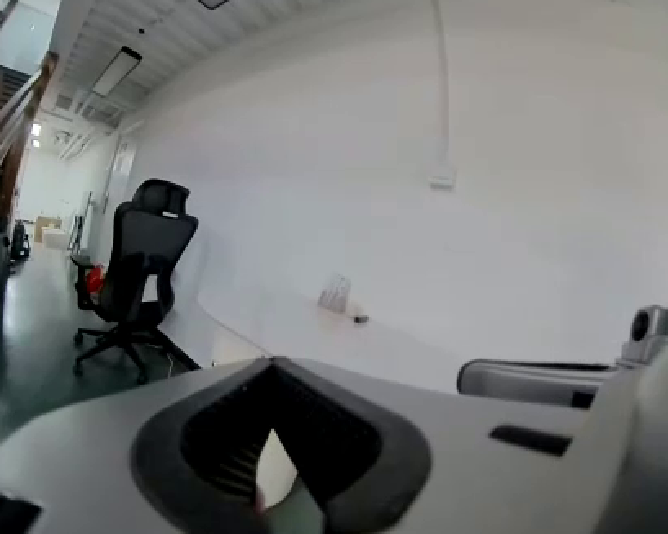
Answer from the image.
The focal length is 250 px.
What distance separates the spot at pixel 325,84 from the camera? Approximately 109.8 centimetres.
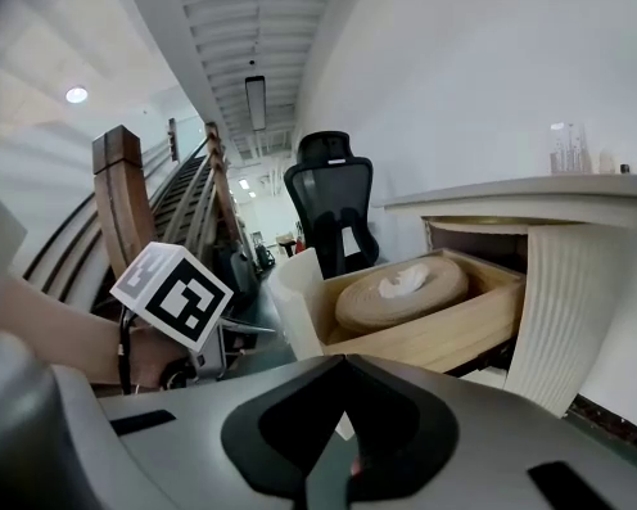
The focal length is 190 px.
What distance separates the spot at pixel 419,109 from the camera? Approximately 65.7 centimetres.
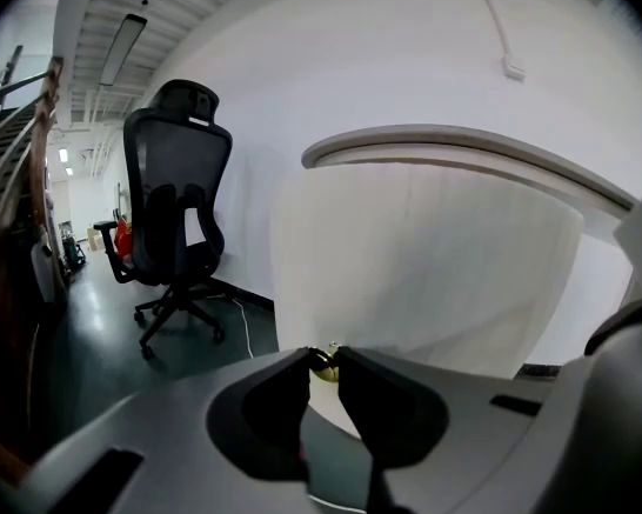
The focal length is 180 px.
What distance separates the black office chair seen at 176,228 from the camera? Approximately 59.1 centimetres.
